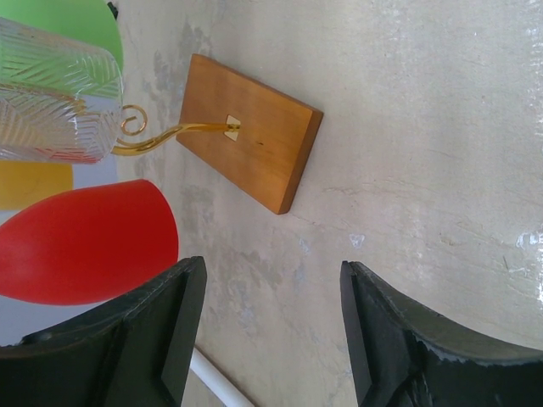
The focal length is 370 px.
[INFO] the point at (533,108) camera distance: 24.5 centimeters
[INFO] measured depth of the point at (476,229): 28.0 centimeters
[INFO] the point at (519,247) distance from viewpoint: 26.1 centimeters
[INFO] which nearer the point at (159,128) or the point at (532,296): the point at (532,296)
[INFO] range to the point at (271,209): 40.8 centimeters
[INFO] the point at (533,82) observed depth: 24.3 centimeters
